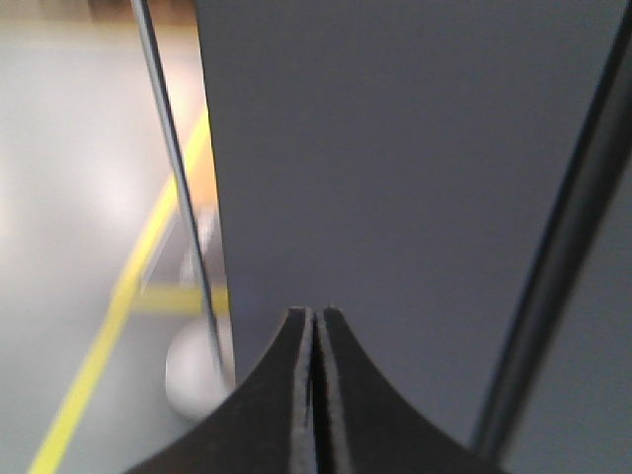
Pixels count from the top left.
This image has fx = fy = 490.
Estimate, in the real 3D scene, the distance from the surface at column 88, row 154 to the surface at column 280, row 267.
207.7 cm
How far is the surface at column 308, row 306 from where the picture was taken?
62.0 cm
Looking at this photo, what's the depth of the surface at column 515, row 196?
52.7 cm
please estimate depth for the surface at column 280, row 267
58.7 cm
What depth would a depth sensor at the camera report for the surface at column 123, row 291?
157.2 cm
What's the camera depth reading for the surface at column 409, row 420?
7.2 cm
